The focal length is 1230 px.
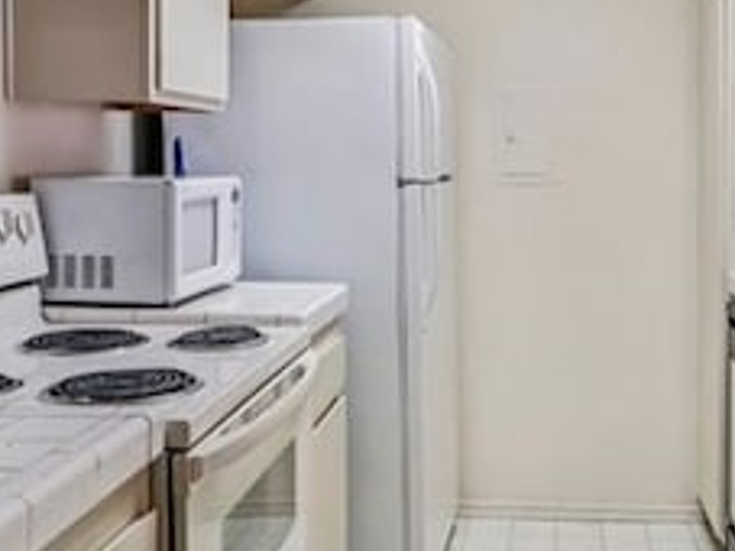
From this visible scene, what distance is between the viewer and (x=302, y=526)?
2383mm

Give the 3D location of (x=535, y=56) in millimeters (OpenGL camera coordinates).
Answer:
(567, 728, -4111)

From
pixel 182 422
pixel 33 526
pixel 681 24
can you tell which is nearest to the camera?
pixel 33 526

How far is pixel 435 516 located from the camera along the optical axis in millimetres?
3459

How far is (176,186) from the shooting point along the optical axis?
2.63m

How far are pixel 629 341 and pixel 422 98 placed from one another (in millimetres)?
1309

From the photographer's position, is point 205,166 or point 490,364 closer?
point 205,166

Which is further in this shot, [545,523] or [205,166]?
[545,523]

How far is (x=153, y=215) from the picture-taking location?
2603 millimetres

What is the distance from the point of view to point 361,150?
3.15 m

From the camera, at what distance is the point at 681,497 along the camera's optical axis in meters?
4.10

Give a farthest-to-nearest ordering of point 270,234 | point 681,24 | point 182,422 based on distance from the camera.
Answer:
point 681,24 > point 270,234 > point 182,422

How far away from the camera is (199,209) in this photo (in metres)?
2.77

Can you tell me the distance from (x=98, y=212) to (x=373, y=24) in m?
0.93

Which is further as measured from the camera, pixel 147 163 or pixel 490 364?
pixel 490 364

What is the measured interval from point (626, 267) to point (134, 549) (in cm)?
291

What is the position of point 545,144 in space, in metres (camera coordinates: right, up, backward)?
(0.60, 0.44, -4.12)

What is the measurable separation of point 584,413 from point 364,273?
130 centimetres

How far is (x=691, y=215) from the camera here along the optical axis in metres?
4.07

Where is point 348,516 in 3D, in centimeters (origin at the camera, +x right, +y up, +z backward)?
(-5, -63, -321)

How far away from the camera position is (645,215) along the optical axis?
4093mm

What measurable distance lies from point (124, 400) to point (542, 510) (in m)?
2.74

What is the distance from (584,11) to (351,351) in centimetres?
159
